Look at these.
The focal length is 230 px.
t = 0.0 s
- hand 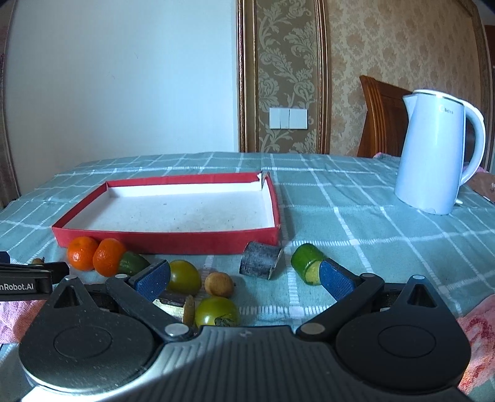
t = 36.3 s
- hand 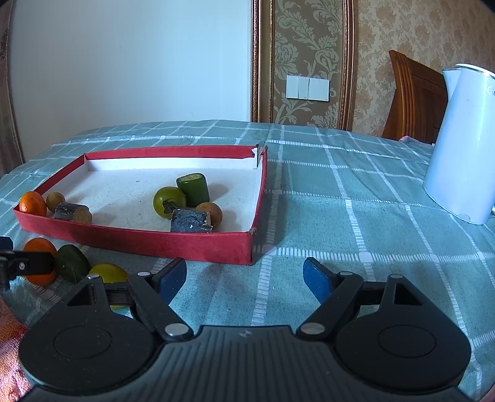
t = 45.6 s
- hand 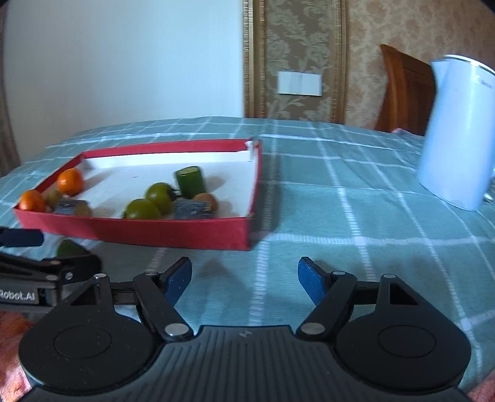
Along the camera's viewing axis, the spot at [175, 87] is 79 cm out.
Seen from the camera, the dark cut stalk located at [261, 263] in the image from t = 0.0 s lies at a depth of 21 cm.
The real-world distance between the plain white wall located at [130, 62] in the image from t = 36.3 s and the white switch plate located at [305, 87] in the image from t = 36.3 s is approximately 69 cm.
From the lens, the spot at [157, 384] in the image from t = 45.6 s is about 4 cm away.
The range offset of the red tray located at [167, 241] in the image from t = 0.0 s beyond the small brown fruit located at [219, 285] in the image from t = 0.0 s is 5 cm.
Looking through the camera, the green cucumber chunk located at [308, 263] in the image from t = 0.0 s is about 20 cm away.
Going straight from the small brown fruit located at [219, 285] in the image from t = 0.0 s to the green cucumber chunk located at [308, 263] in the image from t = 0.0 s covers 8 cm.
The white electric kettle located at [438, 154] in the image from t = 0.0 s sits 31 cm from the camera.
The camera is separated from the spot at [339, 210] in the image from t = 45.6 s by 24 cm.
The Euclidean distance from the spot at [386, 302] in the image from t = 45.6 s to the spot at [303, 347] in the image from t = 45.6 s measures 4 cm.
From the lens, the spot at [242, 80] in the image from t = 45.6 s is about 81 cm away.
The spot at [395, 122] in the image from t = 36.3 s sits 80 cm from the camera.
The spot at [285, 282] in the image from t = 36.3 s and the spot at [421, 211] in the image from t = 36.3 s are 23 cm apart.
